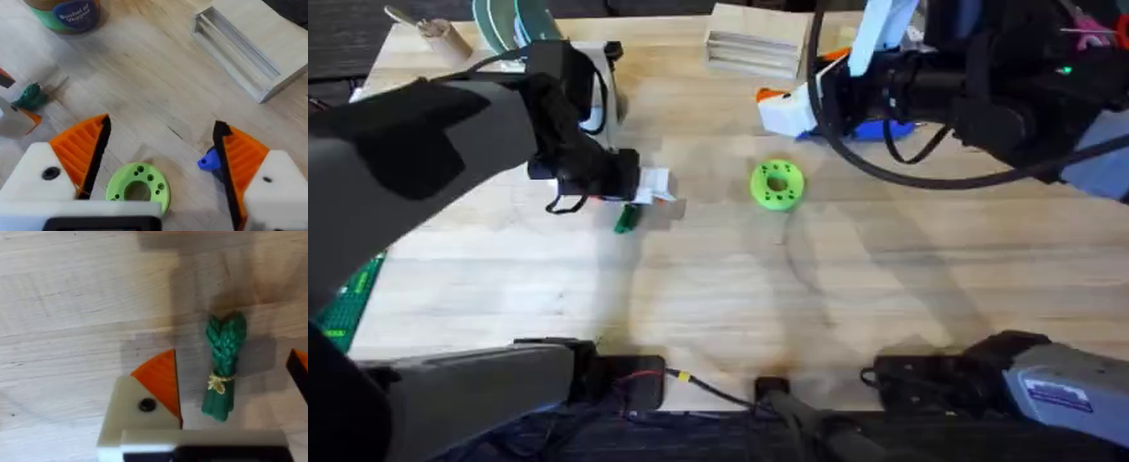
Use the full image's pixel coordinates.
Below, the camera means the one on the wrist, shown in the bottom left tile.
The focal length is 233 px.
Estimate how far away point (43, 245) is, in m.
0.17
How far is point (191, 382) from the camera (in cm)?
22.4
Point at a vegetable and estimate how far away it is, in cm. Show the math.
Pixel: (223, 373)
Edge pixels: (221, 421), (226, 316)
Size in pixels = √((226 - 221)² + (421 - 316)²) = 105 px
True size ≈ 9.6 cm
Depth = focal length × true size / size in pixels = 233 × 9.6 / 105 = 21.3 cm
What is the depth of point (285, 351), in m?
0.22
